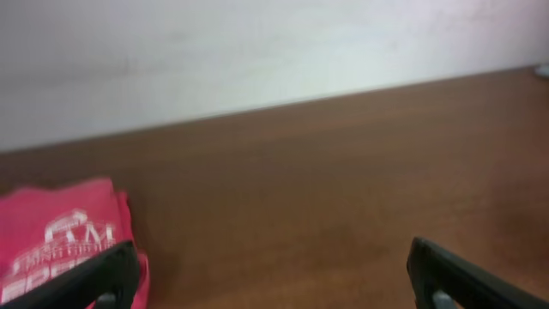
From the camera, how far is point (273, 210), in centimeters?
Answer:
34.9
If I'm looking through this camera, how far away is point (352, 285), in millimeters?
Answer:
257
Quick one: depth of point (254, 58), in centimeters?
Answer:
56.8
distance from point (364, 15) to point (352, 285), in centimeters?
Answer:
52.5
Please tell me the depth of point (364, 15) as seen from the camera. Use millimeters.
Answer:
568
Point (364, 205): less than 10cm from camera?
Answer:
No
